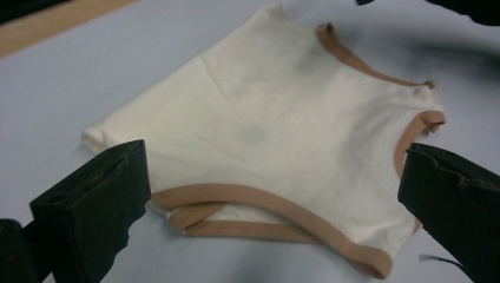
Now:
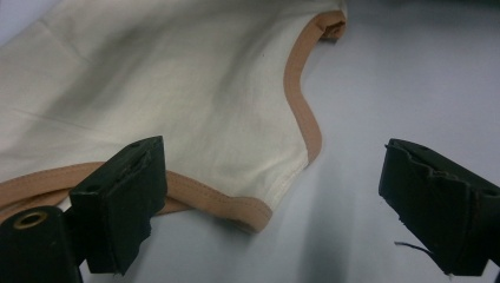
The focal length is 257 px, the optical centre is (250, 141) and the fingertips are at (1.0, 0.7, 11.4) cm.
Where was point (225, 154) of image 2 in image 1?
[354, 208]
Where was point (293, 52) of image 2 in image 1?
[402, 137]
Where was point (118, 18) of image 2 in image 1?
[254, 67]
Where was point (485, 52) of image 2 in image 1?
out of view
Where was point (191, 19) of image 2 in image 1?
[312, 84]
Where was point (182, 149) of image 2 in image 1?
[315, 194]
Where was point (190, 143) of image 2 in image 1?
[322, 191]
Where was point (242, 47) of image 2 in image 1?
[358, 120]
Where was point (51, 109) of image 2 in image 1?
[203, 130]
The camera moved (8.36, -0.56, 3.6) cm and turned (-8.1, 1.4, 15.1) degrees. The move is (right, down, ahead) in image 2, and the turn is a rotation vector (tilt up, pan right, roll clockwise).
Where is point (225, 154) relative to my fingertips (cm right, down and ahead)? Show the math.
In image 1: (354, 208)
Lens distortion: small
With the camera's turn undone = (354, 208) rotated by (8.1, -1.4, -15.1) degrees = (354, 143)
Disparity in x = 354 - 225 = 129 px
Pixels from centre = 354 - 250 = 104 px
Depth = (focal length × move right - pixels from centre × move ahead) / disparity = (257 × 8.36 - 104 × 3.6) / 129 = (2148.52 - 374.4) / 129 = 1774.12 / 129 = 13.8 cm
Right of the camera = (x - centre x) × depth / focal length = (225 - 250) × 13.8 / 257 = -1.3 cm
Down from the camera = (y - centre y) × depth / focal length = (154 - 141) × 13.8 / 257 = 0.7 cm
From the fingertips = (right, down, depth) - fingertips = (-1.3, 0.7, 13.8) - (1.0, 0.7, 11.4) = (-2.3, 0.0, 2.4) cm
Is that point where the fingertips would close? no
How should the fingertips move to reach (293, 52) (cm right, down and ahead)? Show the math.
In image 1: (402, 137)
Lens distortion: small
With the camera's turn undone = (402, 137) rotated by (8.1, -1.4, -15.1) degrees = (386, 62)
Disparity in x = 386 - 293 = 93 px
Pixels from centre = 386 - 250 = 136 px
Depth = (focal length × move right - pixels from centre × move ahead) / disparity = (257 × 8.36 - 136 × 3.6) / 93 = (2148.52 - 489.6) / 93 = 1658.92 / 93 = 17.8 cm
Right of the camera = (x - centre x) × depth / focal length = (293 - 250) × 17.8 / 257 = 3.0 cm
Down from the camera = (y - centre y) × depth / focal length = (52 - 141) × 17.8 / 257 = -6.2 cm
From the fingertips = (right, down, depth) - fingertips = (3.0, -6.2, 17.8) - (1.0, 0.7, 11.4) = (2.0, -6.9, 6.4) cm
Is that point where the fingertips would close? no
